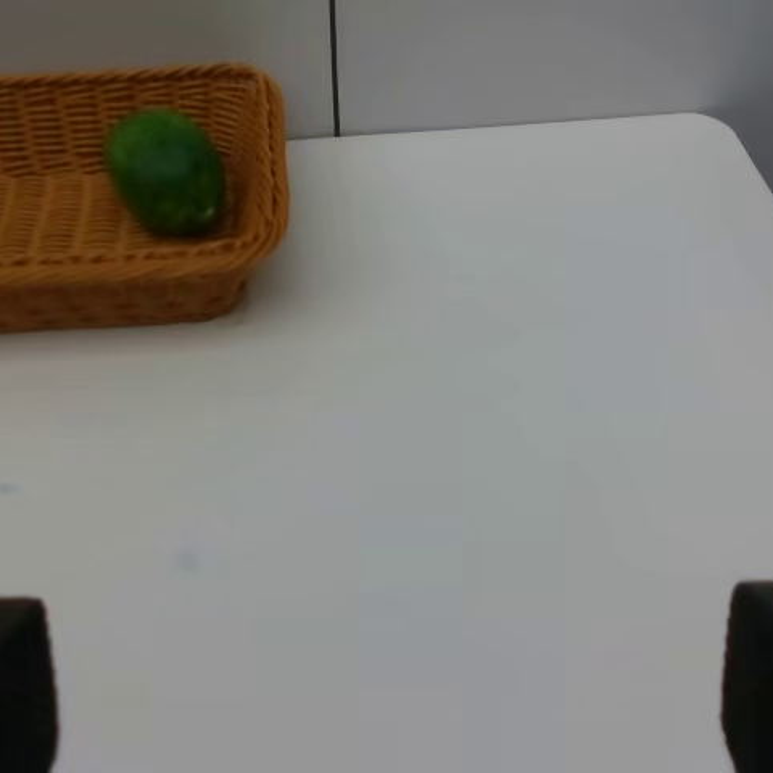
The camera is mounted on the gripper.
**Question:** Looking at this image, is the green fruit @ [163, 161] too wide for a gripper whose fingers open to 0.15 m?
1: Yes 2: No
**Answer:** 2

**Question:** State whether the tan basket @ [28, 242] lies to the right or left of the green fruit @ [163, 161] as seen in the image.
1: right 2: left
**Answer:** 2

